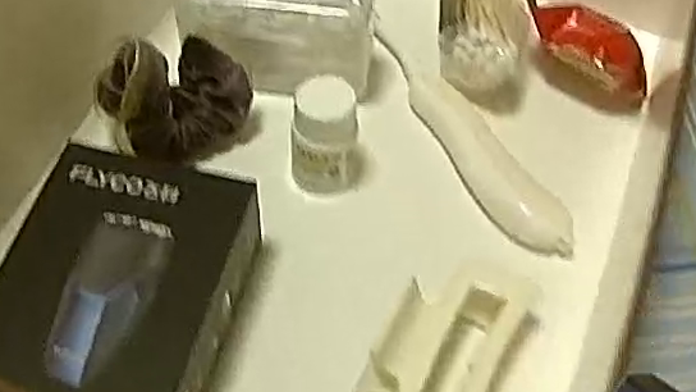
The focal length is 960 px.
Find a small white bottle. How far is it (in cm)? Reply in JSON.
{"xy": [324, 104], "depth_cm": 38.1}
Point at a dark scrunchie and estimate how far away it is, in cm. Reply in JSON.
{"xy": [168, 122], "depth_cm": 39.5}
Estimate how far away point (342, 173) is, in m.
0.401
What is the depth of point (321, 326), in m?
0.368
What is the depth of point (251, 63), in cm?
43.5
